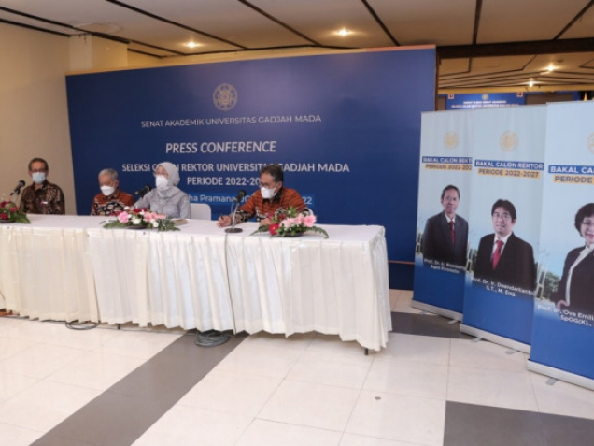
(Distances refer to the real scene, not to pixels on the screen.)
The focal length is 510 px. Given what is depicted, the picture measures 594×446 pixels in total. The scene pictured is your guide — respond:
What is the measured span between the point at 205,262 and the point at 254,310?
523 mm

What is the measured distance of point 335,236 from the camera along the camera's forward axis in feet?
12.3

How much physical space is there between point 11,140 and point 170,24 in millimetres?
2387

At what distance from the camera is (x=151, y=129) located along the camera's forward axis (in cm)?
654

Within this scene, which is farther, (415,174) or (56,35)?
(56,35)

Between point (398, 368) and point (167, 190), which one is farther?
point (167, 190)

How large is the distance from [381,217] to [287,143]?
1.37 meters

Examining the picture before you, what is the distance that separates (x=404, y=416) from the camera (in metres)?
2.88

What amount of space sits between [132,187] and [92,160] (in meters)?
0.73

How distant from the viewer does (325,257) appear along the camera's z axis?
3.61m

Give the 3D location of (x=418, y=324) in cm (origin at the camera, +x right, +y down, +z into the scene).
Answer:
(103, 86, 438)

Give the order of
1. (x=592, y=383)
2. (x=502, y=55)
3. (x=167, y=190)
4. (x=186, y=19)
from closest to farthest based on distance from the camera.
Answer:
(x=592, y=383) < (x=167, y=190) < (x=186, y=19) < (x=502, y=55)

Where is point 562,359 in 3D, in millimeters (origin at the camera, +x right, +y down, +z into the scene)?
(1682, 865, 3320)

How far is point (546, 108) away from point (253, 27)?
4.07 m

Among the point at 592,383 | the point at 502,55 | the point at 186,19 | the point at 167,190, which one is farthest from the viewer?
the point at 502,55

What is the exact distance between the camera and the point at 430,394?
315 centimetres

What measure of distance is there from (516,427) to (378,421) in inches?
28.7

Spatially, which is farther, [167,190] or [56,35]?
[56,35]

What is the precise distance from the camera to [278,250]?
3675 millimetres

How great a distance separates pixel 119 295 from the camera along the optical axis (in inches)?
163

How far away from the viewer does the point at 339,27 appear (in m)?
6.49

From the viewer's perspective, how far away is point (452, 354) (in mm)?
3755

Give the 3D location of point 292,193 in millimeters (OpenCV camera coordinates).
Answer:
(-40, -268, 4593)
